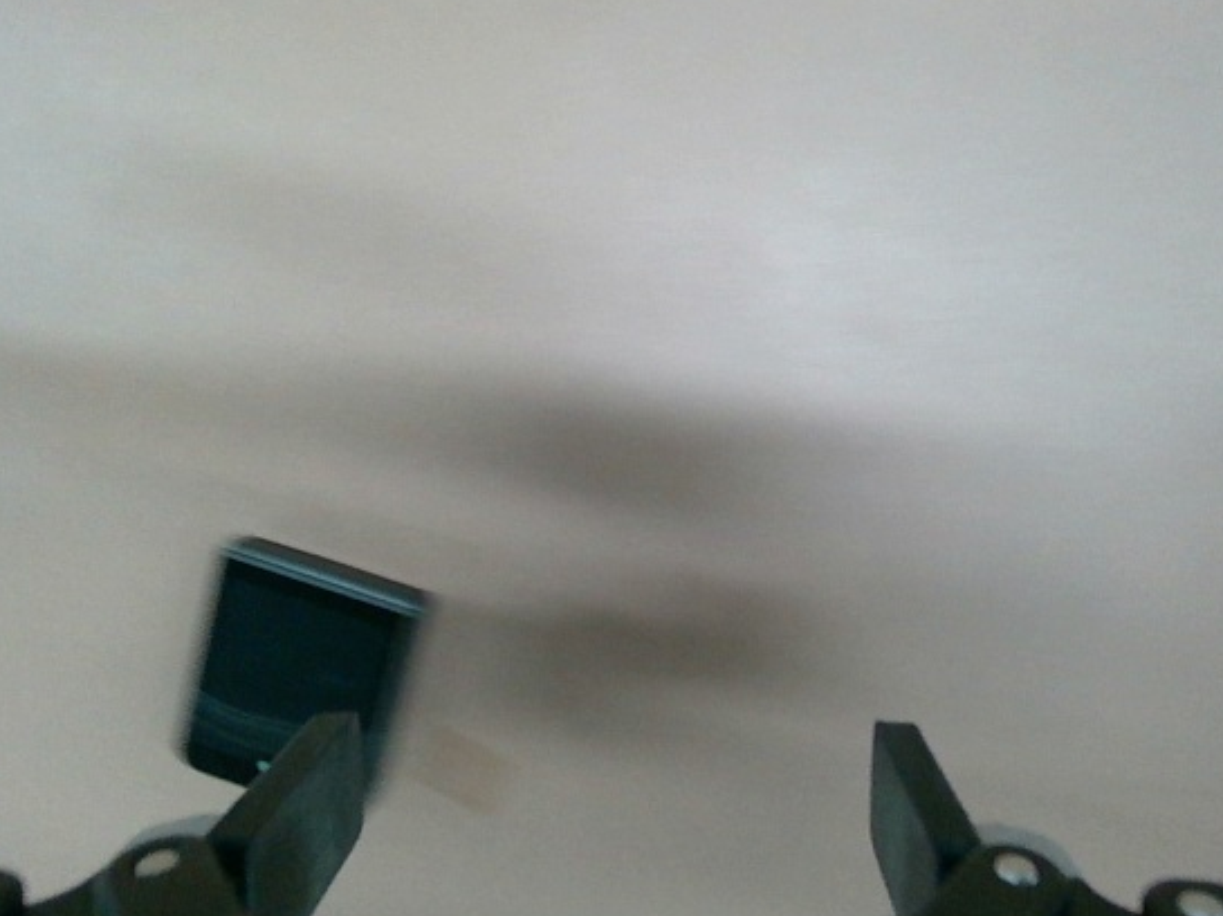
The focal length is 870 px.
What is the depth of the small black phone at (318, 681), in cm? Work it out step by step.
True size ~ 6.9 cm
Endpoints: (202, 647), (393, 704)
Apparent size = sqrt((393 - 202)**2 + (704 - 647)**2) = 199 px
Distance = focal length * true size / apparent size = 870 * 6.9 / 199 = 30.2 cm
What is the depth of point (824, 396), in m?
0.29
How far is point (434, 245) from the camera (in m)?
0.29
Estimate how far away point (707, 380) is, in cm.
29.2
